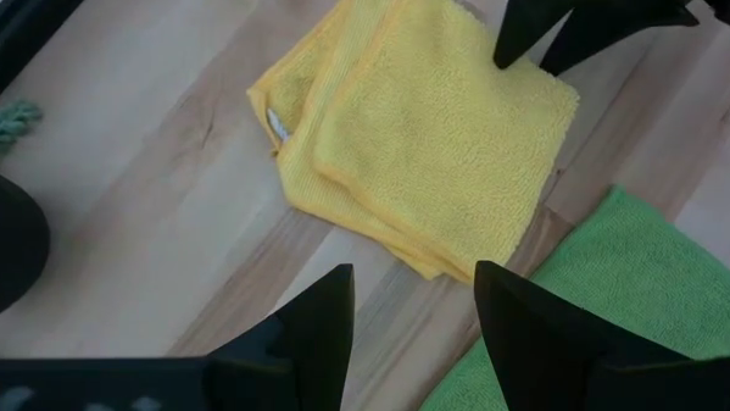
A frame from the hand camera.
real distance the point at 90,327 to the small label at 276,126 (centimetres) = 16.8
the small label at 276,126 observed depth (centimetres) = 25.7
measured distance the point at 425,32 to the point at 550,139 (centimetres) = 10.5
additional distance the point at 550,139 beyond the point at 310,339 (centimetres) = 17.2
Euclidean the point at 310,339–the point at 617,232 (centimetres) = 24.6
the point at 618,123 z distance from camera (centimetres) = 25.6
3D dist the point at 489,44 to the point at 618,123 (centimetres) = 10.2
